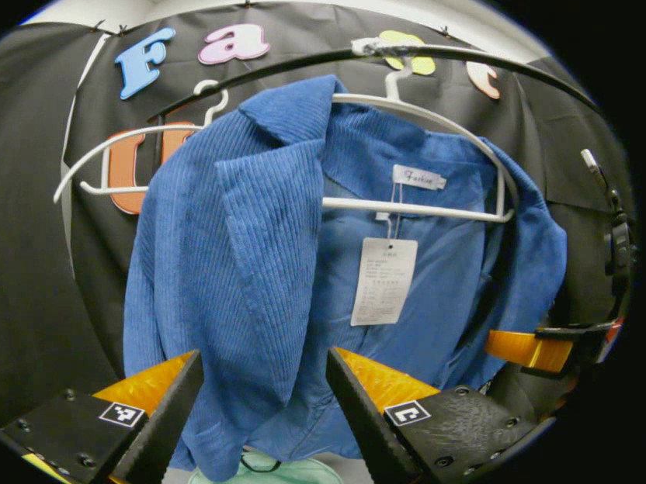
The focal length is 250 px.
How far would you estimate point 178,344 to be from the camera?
0.481ft

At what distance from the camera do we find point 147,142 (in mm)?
489

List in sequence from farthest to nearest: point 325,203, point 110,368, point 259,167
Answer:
point 110,368, point 325,203, point 259,167

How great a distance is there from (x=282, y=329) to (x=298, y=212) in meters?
0.086

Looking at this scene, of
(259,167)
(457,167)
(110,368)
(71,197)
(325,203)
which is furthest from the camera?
(110,368)

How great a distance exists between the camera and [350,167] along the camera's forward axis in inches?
6.71

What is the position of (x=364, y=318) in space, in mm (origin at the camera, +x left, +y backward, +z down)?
(-37, -198, 72)

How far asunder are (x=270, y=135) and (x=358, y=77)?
57.5cm

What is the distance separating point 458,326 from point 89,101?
108.0 centimetres

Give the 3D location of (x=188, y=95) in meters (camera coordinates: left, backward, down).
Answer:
(0.331, -0.482, -0.459)

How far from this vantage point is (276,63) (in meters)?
0.192

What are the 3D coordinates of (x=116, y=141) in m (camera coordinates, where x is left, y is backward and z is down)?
(0.197, -0.162, -0.119)

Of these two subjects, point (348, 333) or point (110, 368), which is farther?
point (110, 368)

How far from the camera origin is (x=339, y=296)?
0.192m

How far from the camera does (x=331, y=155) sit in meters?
0.165

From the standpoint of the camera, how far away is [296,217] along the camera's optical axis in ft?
0.446

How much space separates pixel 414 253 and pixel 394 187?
2.35 inches

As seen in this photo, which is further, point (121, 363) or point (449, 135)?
point (121, 363)

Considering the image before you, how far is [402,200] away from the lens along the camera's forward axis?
0.180 metres

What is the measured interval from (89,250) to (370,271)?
824 mm

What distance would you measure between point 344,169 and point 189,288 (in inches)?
5.61

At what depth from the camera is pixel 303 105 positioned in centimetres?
13.2

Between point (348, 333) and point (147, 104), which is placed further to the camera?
point (147, 104)
